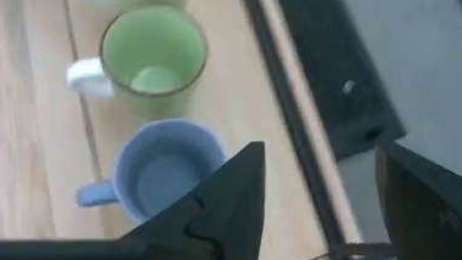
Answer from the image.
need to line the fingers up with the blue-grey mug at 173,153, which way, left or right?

The answer is left.

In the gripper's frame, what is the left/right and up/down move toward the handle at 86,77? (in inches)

To center the handle at 86,77 on the tool axis, the gripper moves 7.2 inches to the left and 2.4 inches down.

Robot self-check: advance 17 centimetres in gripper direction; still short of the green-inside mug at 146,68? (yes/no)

yes

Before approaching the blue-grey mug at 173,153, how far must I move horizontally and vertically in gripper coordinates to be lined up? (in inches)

To center the blue-grey mug at 173,153 on the tool axis, the gripper moves 4.7 inches to the left and 5.9 inches down.

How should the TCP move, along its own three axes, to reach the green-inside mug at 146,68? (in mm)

The fingertips will meet the green-inside mug at 146,68 after a gripper-frame move of 141 millimetres to the left, 63 millimetres down and 269 millimetres forward.

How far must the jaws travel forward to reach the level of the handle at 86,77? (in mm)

Still 234 millimetres.

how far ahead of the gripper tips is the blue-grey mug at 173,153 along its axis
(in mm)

256 millimetres forward.

